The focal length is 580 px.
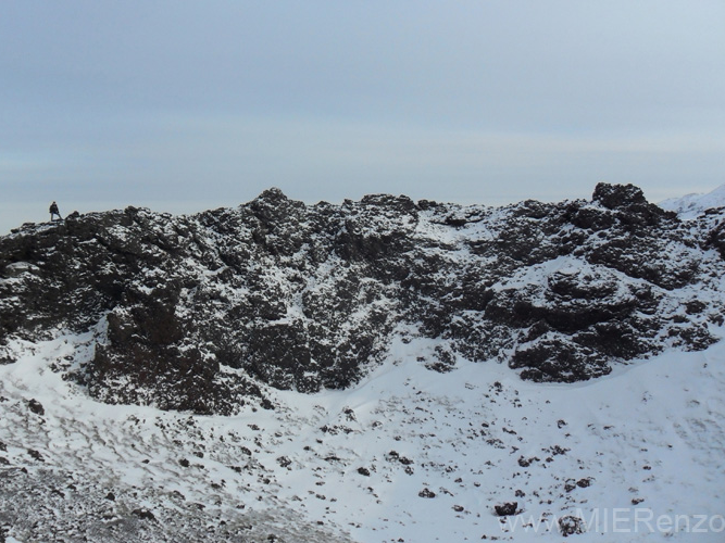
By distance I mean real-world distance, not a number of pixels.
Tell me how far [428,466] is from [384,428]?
10.9ft

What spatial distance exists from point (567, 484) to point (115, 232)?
1036 inches

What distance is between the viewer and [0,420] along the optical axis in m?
24.0

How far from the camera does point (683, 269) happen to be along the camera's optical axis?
1417 inches

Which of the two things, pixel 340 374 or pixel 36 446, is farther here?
pixel 340 374

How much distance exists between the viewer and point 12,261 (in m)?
29.7

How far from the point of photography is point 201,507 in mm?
22125

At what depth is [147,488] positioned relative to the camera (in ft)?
73.6

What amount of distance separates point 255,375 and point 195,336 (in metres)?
4.00

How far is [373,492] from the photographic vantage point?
26146 mm

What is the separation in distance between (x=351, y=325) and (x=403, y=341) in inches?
135

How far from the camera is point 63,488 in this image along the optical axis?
2098 centimetres

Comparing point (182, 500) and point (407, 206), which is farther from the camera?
point (407, 206)

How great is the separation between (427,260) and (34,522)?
2752 centimetres

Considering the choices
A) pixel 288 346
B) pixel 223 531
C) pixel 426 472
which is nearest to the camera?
pixel 223 531

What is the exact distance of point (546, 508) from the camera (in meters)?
25.0

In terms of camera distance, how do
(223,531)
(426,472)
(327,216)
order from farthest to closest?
(327,216)
(426,472)
(223,531)

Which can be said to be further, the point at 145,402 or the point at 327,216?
the point at 327,216

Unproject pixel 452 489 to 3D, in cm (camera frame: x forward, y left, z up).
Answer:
(2675, -413, -999)

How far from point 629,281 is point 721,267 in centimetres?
588

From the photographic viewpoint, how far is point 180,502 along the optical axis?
72.6ft

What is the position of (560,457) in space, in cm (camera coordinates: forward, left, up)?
(2777, -939, -885)

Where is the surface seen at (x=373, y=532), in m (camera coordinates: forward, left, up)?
(23.22, -0.43, -10.42)
